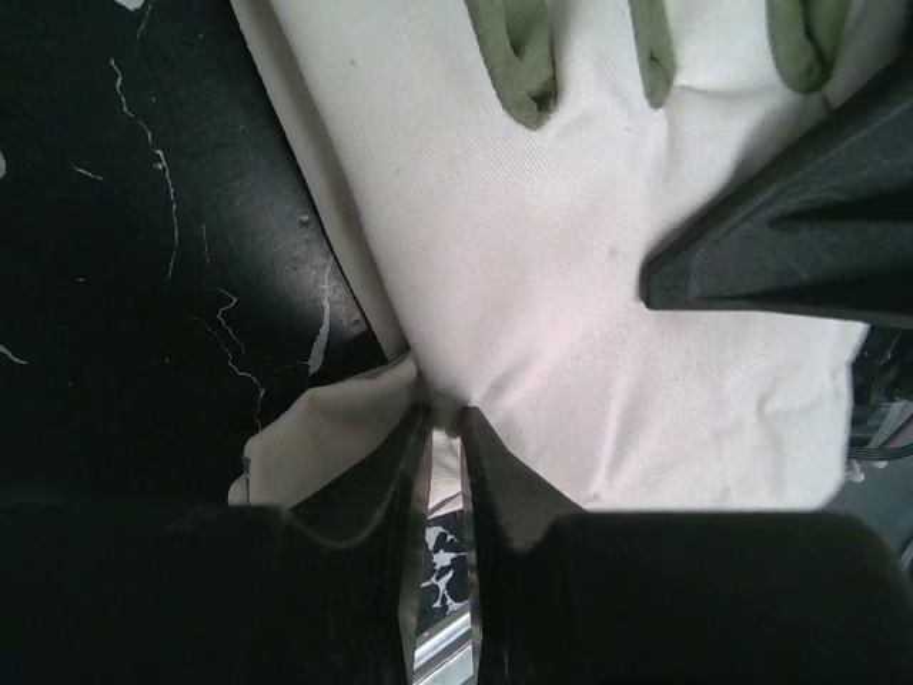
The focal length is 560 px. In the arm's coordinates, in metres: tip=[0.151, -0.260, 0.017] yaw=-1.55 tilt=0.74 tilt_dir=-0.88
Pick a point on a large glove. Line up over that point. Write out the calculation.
Large glove: at (524, 149)
Where the gripper would land: (442, 417)
Offset right in the picture ≈ 0.019 m
Offset up in the picture ≈ 0.067 m
Picture right, in the arm's axes = (cos(yaw), sin(yaw)) = (cos(-1.55), sin(-1.55)) = (0.021, -1.000)
Picture up, in the arm's axes = (-sin(yaw), cos(yaw)) = (1.000, 0.021)
Move = offset right × picture right + offset up × picture up = 0.019 × (0.021, -1.000) + 0.067 × (1.000, 0.021) = (0.067, -0.018) m
Target = tip + move = (0.151, -0.260) + (0.067, -0.018) = (0.218, -0.278) m
Length of the move = √(0.067² + (-0.018)²) = 0.069 m
Lined up before moving (within 0.02 m)? 0.069 ≥ 0.02, so no
